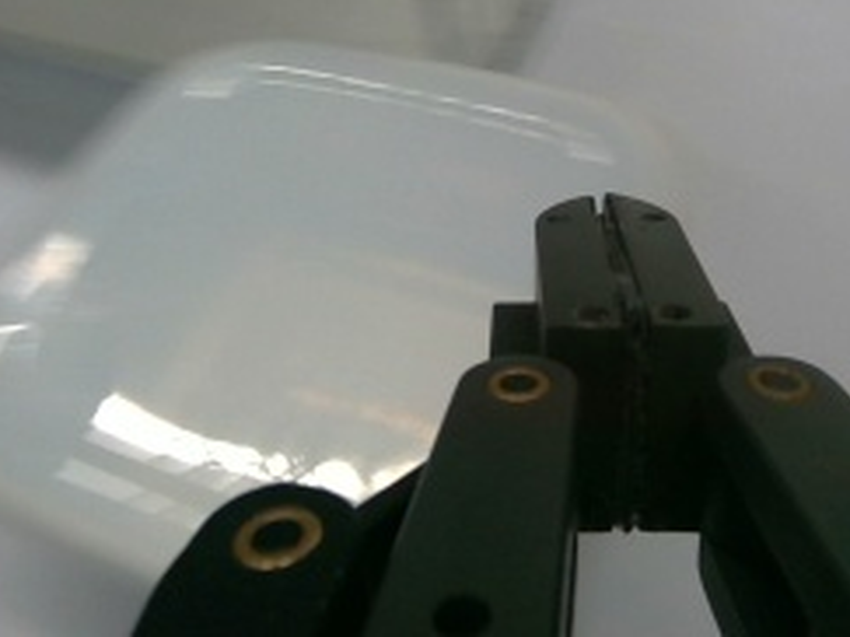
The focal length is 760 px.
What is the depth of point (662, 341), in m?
0.08
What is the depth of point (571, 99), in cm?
24.7
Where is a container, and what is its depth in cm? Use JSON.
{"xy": [299, 306], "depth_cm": 21.2}
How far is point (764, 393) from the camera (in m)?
0.07
